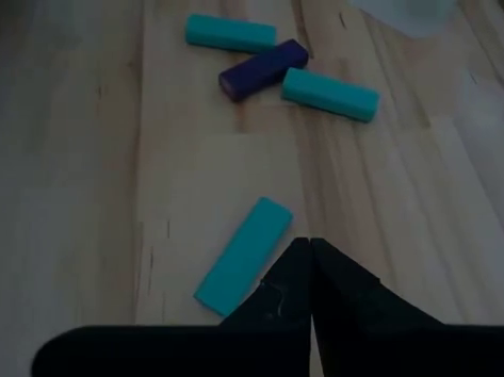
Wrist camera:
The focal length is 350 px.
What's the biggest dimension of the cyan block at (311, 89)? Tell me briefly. 3.0 inches, roughly.
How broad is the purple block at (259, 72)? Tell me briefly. Somewhere near 1.1 inches.
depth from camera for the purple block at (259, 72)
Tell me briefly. Depth: 10.7 inches.
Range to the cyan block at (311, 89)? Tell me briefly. Somewhere near 10.6 inches.
